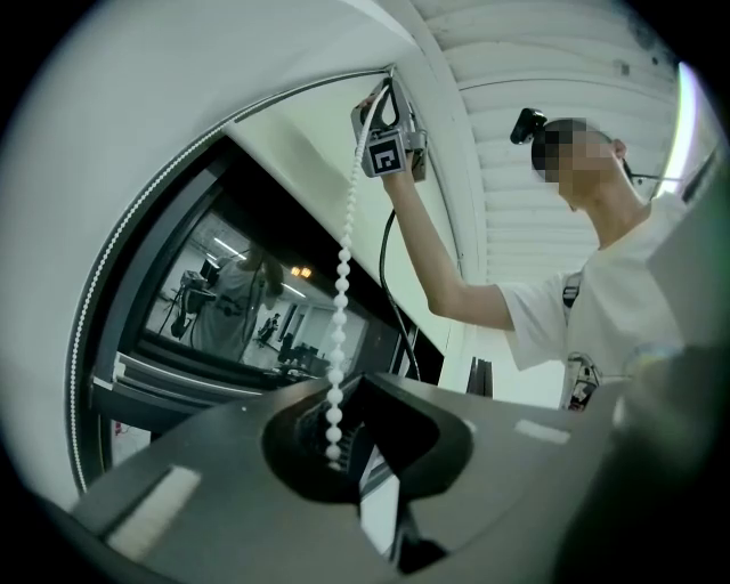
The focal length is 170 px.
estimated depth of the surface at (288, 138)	23 centimeters.
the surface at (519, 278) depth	190 centimeters.
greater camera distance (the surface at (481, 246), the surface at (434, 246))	The surface at (481, 246).
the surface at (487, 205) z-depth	134 centimeters.
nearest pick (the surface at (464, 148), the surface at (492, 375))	The surface at (464, 148).
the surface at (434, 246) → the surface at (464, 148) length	119 centimeters.
